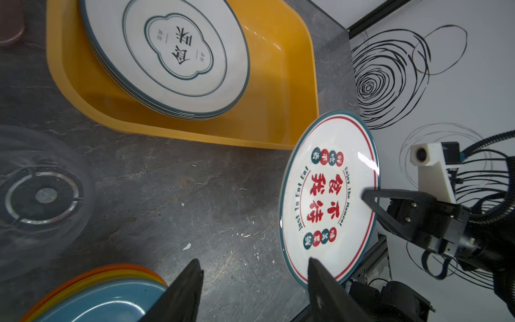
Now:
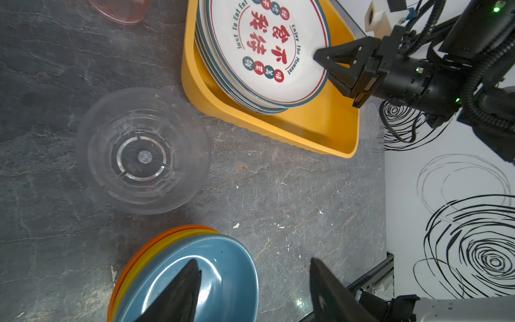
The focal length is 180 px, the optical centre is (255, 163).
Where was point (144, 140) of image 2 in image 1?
[44, 176]
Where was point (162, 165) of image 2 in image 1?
[74, 200]
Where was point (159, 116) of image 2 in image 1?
[63, 145]
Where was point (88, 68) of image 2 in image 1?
out of view
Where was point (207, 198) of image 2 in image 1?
[144, 224]
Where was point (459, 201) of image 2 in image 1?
hidden
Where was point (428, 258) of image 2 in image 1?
hidden
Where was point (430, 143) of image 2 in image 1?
[407, 117]
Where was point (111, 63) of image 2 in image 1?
out of view
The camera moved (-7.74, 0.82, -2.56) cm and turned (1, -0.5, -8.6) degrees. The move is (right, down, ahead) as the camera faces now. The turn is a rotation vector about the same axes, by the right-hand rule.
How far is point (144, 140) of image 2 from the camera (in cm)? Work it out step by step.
Match in image 1: (44, 176)
Lens distortion: small
Without the rotation = (44, 176) rotated by (-1, 0.5, 8.6) degrees = (48, 148)
Parallax in x = 48 - 144 = -96 px
Pixels from centre = 48 - 255 = -207 px
Depth = (focal length · move right - pixels from centre · move ahead) / parallax = (180 · (-7.74) - (-207) · (-2.56)) / (-96) = (-1393.2 - 529.92) / (-96) = -1923.12 / (-96) = 20.0 cm
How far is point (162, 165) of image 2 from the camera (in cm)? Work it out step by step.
Match in image 1: (74, 200)
Lens distortion: small
Without the rotation = (74, 200) rotated by (-1, 0.5, 8.6) degrees = (73, 176)
Parallax in x = 73 - 162 = -89 px
Pixels from centre = 73 - 255 = -182 px
Depth = (focal length · move right - pixels from centre · move ahead) / parallax = (180 · (-7.74) - (-182) · (-2.56)) / (-89) = (-1393.2 - 465.92) / (-89) = -1859.12 / (-89) = 20.9 cm
